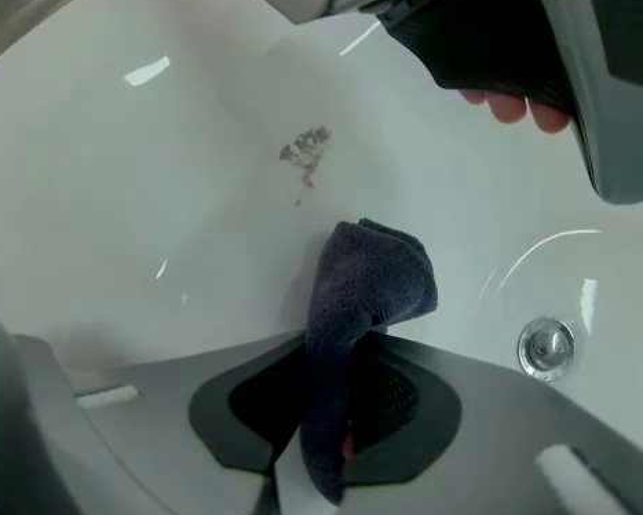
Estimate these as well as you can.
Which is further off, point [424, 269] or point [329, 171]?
point [329, 171]

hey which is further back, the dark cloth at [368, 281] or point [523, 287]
point [523, 287]

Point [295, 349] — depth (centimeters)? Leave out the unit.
9.0

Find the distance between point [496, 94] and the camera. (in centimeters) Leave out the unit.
5.3

